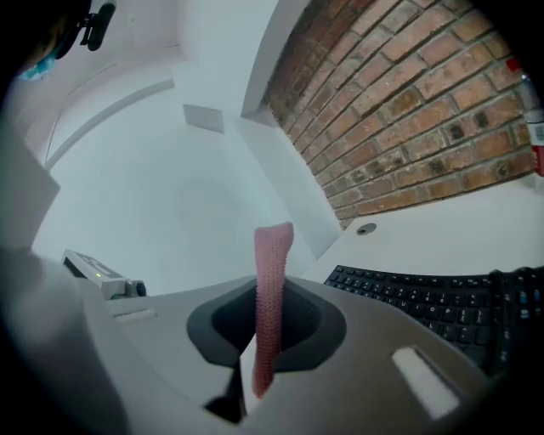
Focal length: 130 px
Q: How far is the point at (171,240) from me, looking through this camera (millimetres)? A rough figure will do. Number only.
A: 473
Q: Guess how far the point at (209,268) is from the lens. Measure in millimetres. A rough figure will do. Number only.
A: 506
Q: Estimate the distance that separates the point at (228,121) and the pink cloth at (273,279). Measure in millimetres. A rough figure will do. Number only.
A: 706
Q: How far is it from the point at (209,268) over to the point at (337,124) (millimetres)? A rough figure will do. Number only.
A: 748
